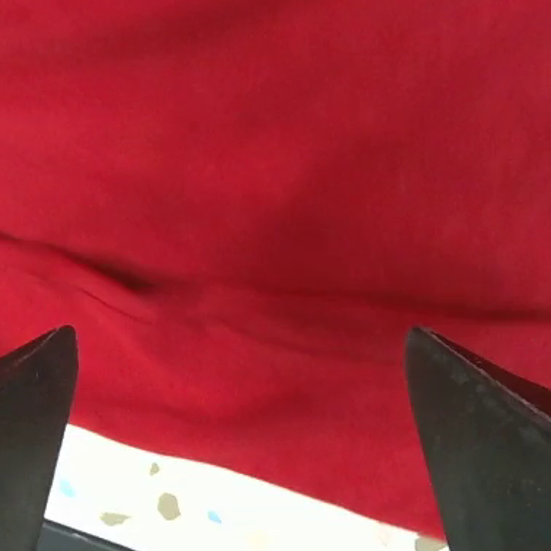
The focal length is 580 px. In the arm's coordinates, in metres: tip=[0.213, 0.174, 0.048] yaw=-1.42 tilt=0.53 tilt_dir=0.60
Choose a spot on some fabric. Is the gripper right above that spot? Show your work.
Fabric: pixel (238, 146)
Spot straight below the gripper: (272, 277)
Gap right in the image ≈ -0.011 m
Gap up in the image ≈ 0.042 m
Image right, in the arm's axes = (cos(yaw), sin(yaw)) = (cos(-1.42), sin(-1.42)) = (0.150, -0.989)
Image up, in the arm's axes = (-sin(yaw), cos(yaw)) = (0.989, 0.150)
Move = gap right * image right + gap up * image up = -0.011 * (0.150, -0.989) + 0.042 * (0.989, 0.150) = (0.040, 0.017) m
Goal = tip + move = (0.213, 0.174) + (0.040, 0.017) = (0.253, 0.191) m
Length of the move = sqrt(0.040^2 + 0.017^2) = 0.043 m
Lined up (within 0.02 m)? 0.043 >= 0.02, so no
